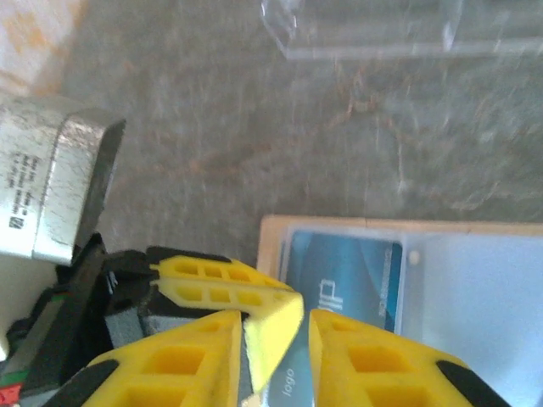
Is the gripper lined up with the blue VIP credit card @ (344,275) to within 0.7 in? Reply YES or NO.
NO
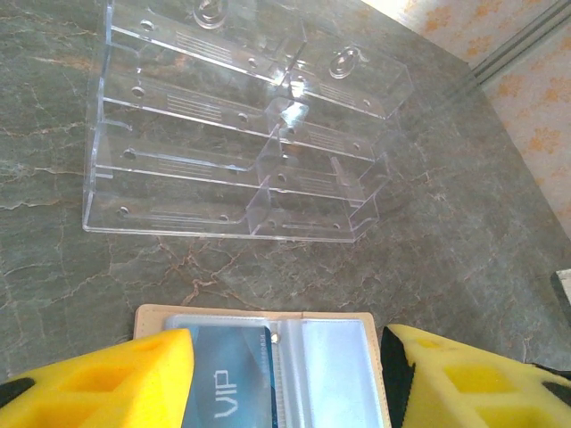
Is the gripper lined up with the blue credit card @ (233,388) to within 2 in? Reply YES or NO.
NO
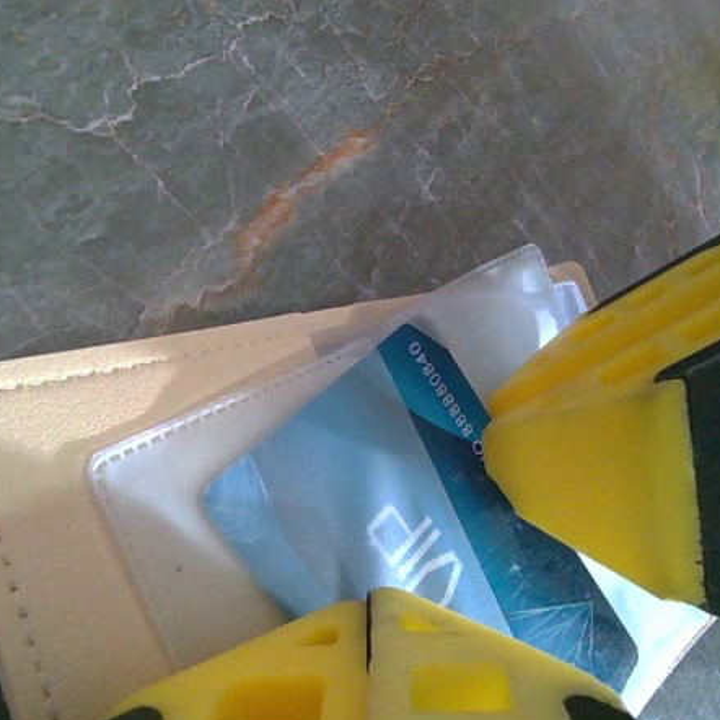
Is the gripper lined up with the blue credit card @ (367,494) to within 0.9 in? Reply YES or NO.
YES
